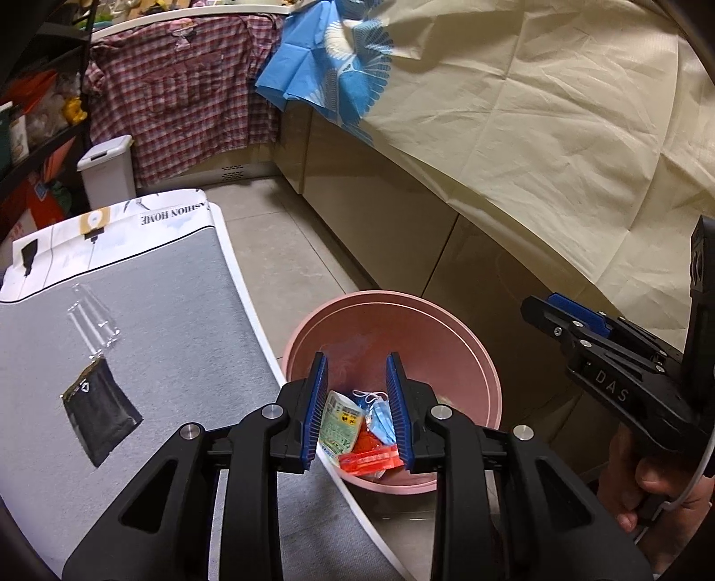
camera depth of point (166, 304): 0.230 m
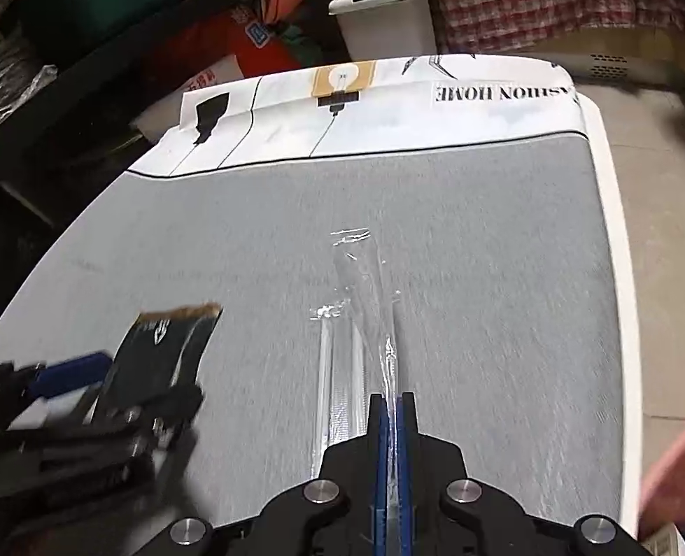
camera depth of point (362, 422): 0.161 m
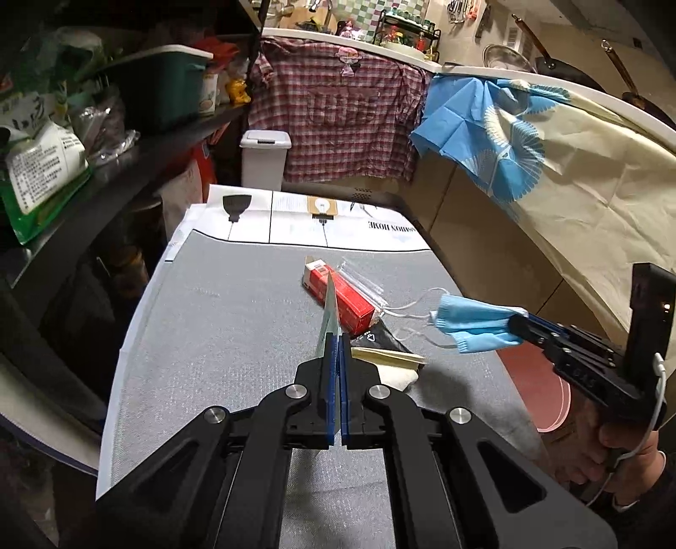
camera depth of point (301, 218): 0.462 m
